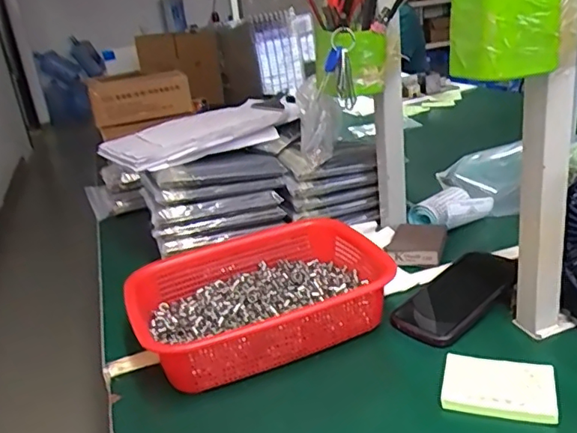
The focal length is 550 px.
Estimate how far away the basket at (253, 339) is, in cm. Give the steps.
Edge pixels: (136, 339), (393, 260)
Actual size ≈ 31.4 cm
Size in pixels = √((393 - 136)² + (339 - 260)²) = 269 px
Distance = focal length · actual size / size in pixels = 550 · 31.4 / 269 = 64.2 cm
